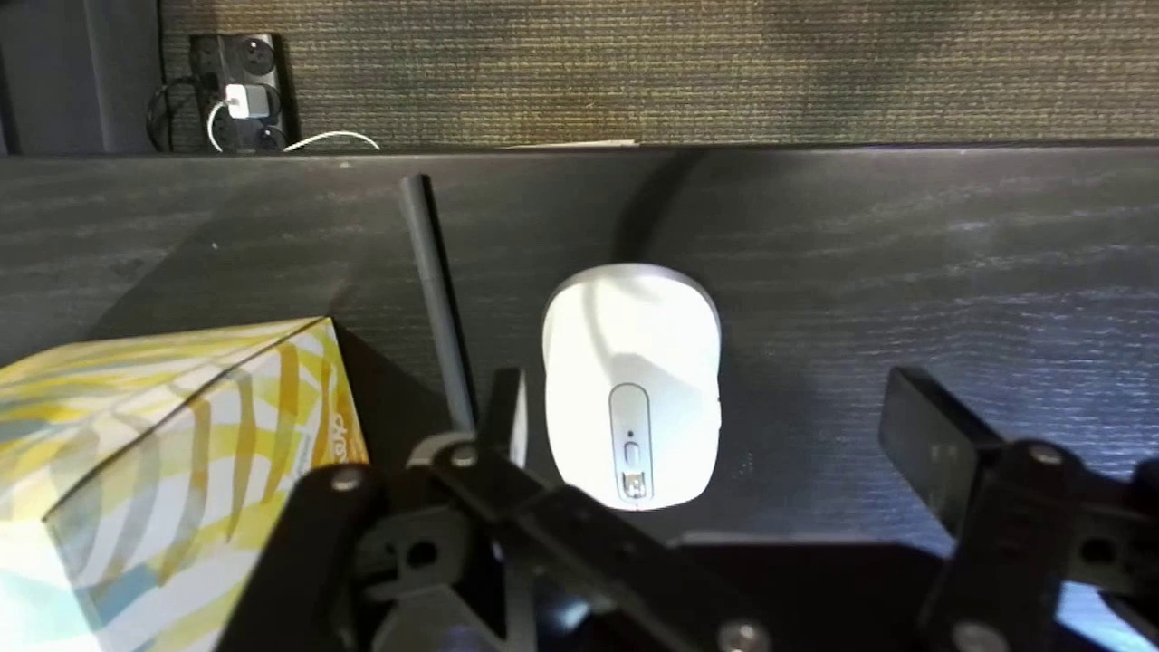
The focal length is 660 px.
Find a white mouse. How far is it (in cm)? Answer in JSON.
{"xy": [629, 320], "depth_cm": 21.0}
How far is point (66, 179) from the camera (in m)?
0.24
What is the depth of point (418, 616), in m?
0.29
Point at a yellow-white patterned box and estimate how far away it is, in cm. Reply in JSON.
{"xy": [167, 428], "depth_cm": 16.5}
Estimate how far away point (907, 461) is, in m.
0.15
